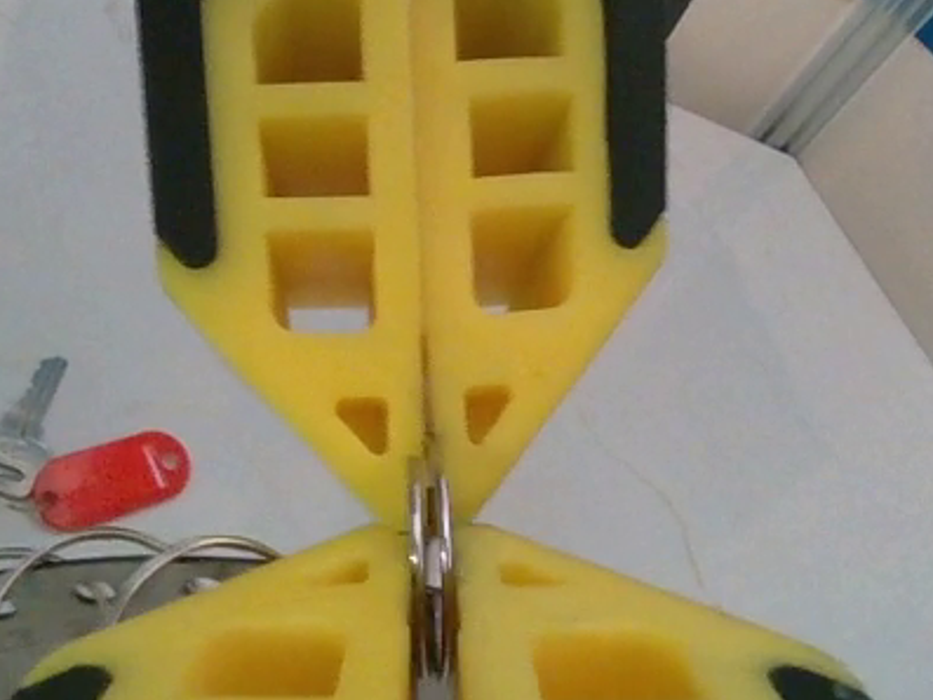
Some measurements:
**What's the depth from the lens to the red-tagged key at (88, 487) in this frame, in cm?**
approximately 26.2 cm

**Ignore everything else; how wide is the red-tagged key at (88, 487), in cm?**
approximately 2.2 cm

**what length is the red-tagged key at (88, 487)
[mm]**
approximately 46 mm

